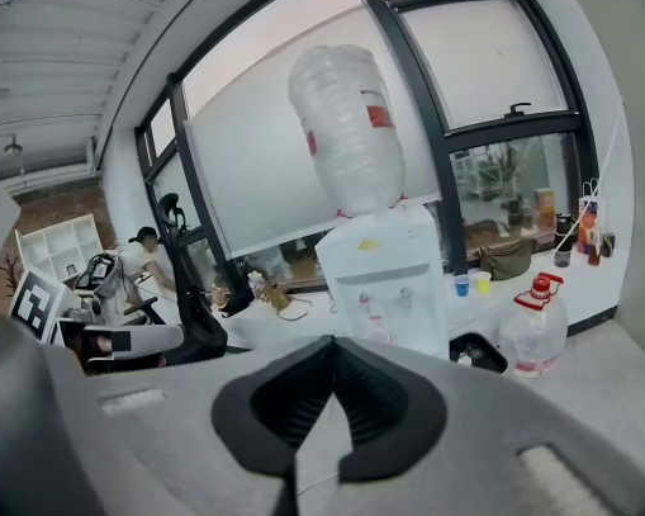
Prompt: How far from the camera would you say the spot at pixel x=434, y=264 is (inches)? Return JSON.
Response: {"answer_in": 15.9}

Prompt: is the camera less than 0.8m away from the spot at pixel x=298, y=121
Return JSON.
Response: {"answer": false}

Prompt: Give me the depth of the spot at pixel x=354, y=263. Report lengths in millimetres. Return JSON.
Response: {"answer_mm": 473}

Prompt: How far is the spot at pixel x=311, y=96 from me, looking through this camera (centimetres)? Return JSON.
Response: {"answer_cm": 39.0}

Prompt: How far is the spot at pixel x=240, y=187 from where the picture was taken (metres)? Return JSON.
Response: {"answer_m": 1.296}

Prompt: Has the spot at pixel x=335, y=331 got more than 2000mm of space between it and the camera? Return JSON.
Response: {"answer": false}

